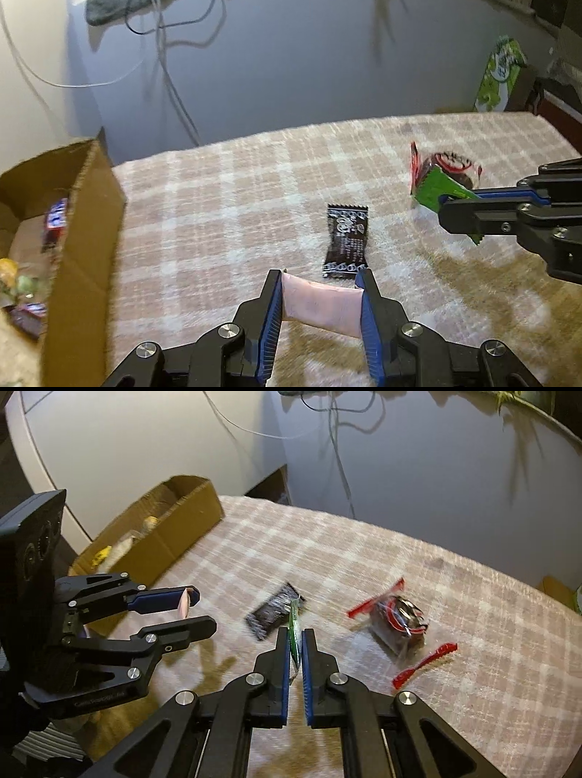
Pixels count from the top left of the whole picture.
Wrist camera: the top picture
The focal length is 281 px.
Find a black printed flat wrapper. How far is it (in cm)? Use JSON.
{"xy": [346, 242], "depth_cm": 17.1}
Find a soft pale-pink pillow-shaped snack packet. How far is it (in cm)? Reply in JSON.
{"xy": [321, 306], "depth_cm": 10.3}
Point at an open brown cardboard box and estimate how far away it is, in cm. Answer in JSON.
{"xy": [84, 222], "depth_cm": 12.3}
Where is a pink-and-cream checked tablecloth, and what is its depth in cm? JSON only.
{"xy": [243, 185], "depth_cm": 21.2}
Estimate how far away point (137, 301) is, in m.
0.142
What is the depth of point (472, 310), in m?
0.152
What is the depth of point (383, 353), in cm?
7.2
